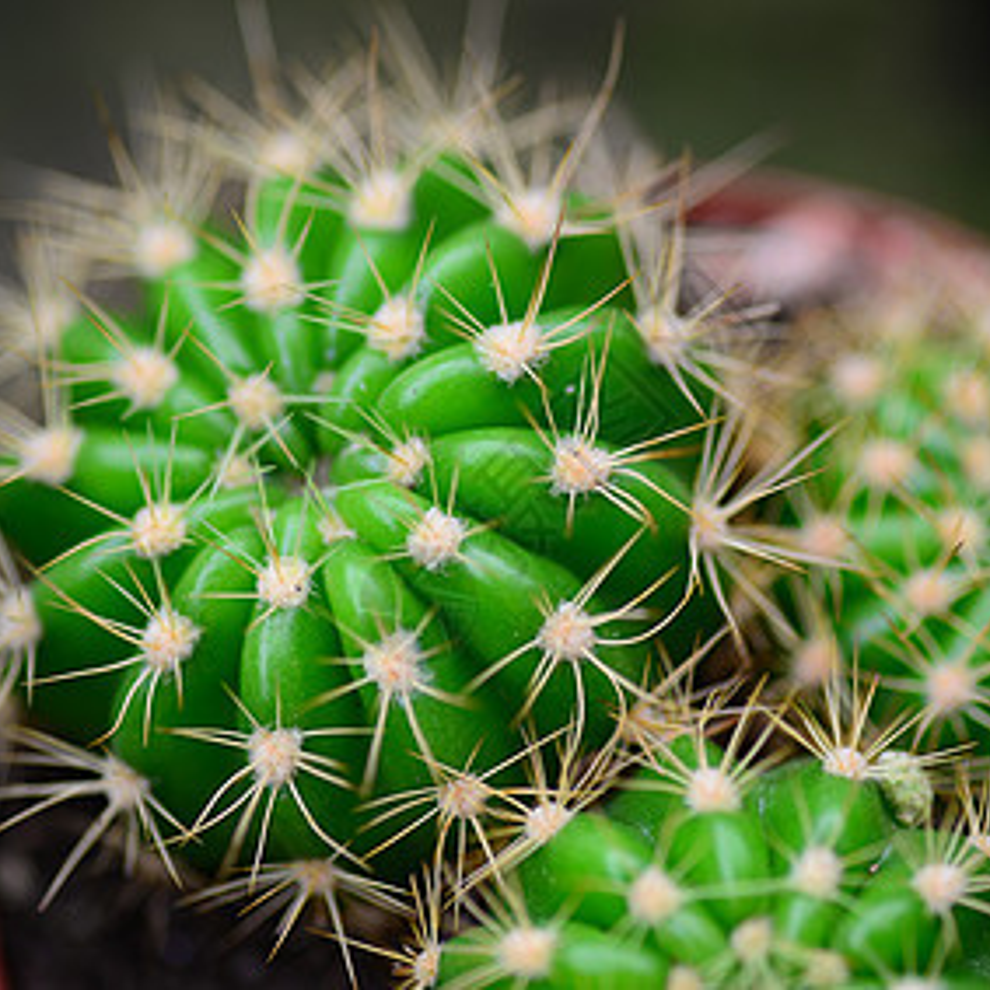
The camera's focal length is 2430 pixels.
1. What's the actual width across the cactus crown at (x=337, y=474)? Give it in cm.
approx. 5.3 cm
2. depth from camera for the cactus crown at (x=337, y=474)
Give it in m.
approx. 0.165 m
